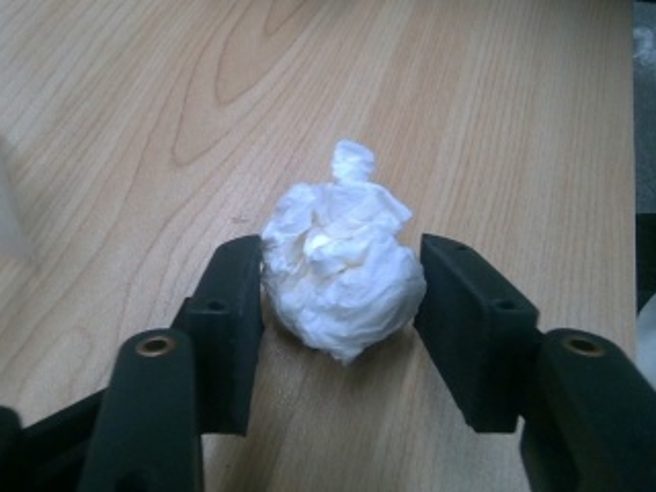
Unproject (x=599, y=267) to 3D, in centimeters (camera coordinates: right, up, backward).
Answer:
(7.8, -0.6, -13.4)

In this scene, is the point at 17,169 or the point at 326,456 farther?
the point at 17,169

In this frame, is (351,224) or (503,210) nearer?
(351,224)

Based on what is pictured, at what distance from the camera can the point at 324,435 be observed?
100 millimetres

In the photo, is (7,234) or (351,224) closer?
(351,224)

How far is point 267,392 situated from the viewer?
0.103 metres

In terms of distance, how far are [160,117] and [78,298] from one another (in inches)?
2.49

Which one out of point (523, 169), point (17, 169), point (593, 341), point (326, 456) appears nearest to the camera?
point (593, 341)

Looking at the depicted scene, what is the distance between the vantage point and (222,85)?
0.486 feet

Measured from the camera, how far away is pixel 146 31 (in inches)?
6.15

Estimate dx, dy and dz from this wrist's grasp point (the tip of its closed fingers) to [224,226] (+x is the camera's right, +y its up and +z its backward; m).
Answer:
(-0.030, 0.012, -0.009)

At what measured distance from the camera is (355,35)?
0.170 meters

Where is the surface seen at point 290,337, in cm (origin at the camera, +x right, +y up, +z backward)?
(-1.0, -2.3, -11.0)

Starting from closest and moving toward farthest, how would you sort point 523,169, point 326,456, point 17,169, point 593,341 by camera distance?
point 593,341 → point 326,456 → point 17,169 → point 523,169

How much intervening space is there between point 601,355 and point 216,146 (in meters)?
0.111

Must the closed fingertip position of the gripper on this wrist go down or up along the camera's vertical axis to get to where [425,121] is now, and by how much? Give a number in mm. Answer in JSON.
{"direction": "up", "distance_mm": 48}

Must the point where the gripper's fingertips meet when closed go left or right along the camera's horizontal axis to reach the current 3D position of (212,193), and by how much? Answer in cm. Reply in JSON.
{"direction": "left", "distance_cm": 3.5}

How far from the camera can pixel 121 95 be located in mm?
140

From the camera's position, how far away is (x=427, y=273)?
0.092 m

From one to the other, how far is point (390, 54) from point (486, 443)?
0.438ft

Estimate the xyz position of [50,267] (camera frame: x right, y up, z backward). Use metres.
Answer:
(-0.072, -0.006, -0.109)

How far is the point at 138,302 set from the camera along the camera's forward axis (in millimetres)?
108

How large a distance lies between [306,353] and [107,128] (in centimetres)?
9.3

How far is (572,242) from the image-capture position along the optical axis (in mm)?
137

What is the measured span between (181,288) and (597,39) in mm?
192

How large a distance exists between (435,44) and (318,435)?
148 millimetres

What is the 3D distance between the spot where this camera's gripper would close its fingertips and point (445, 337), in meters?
0.036
